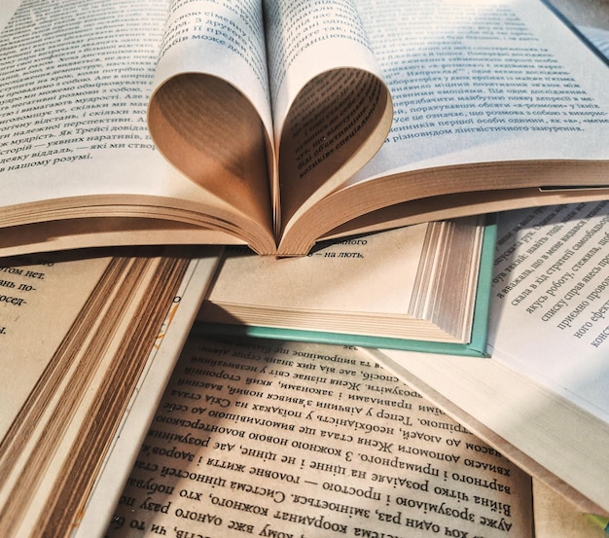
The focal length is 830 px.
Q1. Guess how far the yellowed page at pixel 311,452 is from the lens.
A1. 26.6 centimetres

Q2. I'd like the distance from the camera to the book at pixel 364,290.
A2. 28.3 centimetres

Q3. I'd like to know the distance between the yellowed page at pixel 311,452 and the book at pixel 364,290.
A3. 5.7 centimetres

